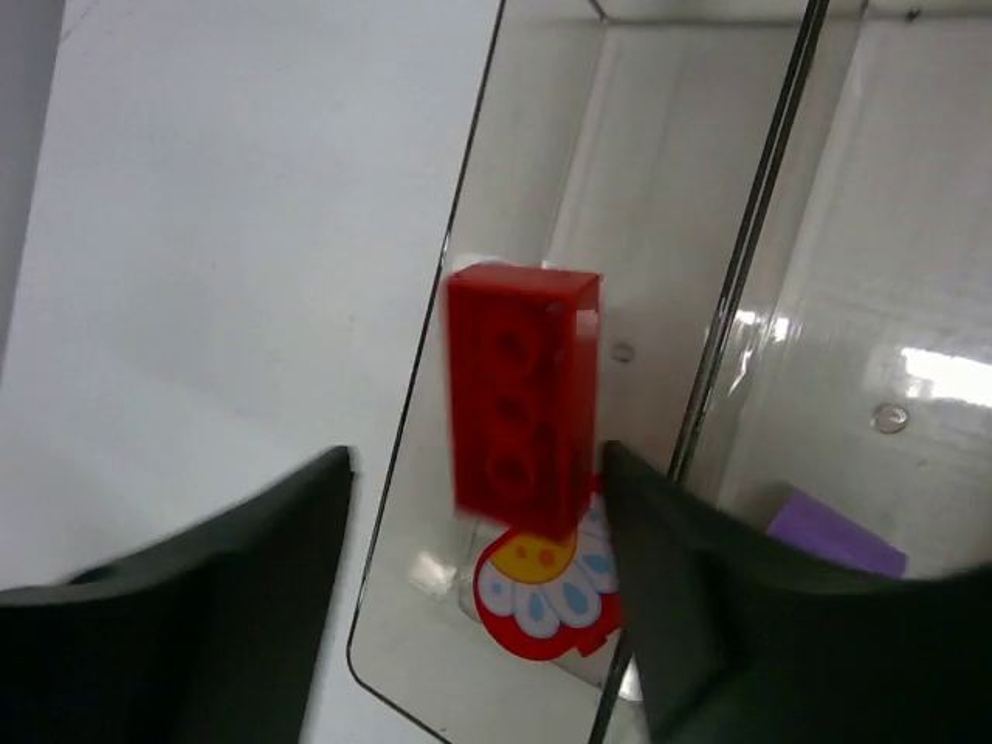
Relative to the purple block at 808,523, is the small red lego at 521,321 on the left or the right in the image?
left
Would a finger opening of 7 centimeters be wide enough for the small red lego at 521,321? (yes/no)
yes
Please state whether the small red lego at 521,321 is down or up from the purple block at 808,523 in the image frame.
up
